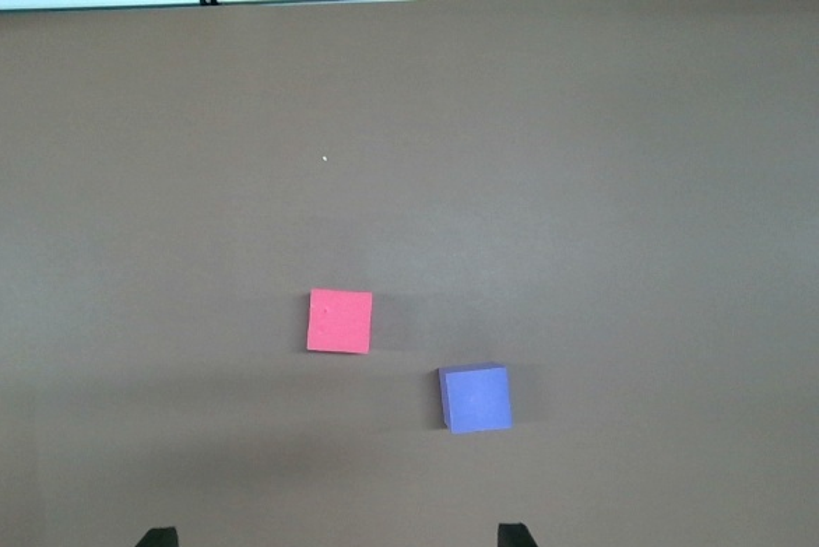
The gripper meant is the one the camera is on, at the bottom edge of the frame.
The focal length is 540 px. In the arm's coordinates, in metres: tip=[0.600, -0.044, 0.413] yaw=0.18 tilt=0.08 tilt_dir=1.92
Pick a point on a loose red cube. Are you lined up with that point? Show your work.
Loose red cube: at (341, 321)
Where the gripper would land: (367, 381)
Gap right in the picture ≈ -0.023 m
Gap up in the picture ≈ 0.064 m
Picture right, in the arm's axes = (cos(yaw), sin(yaw)) = (cos(0.18), sin(0.18)) = (0.984, 0.179)
Picture up, in the arm's axes = (-sin(yaw), cos(yaw)) = (-0.179, 0.984)
Move = gap right * picture right + gap up * picture up = -0.023 * (0.984, 0.179) + 0.064 * (-0.179, 0.984) = (-0.034, 0.059) m
Goal = tip + move = (0.600, -0.044) + (-0.034, 0.059) = (0.566, 0.015) m
Length of the move = sqrt((-0.034)^2 + 0.059^2) = 0.068 m
Lined up (within 0.02 m)? 0.068 >= 0.02, so no
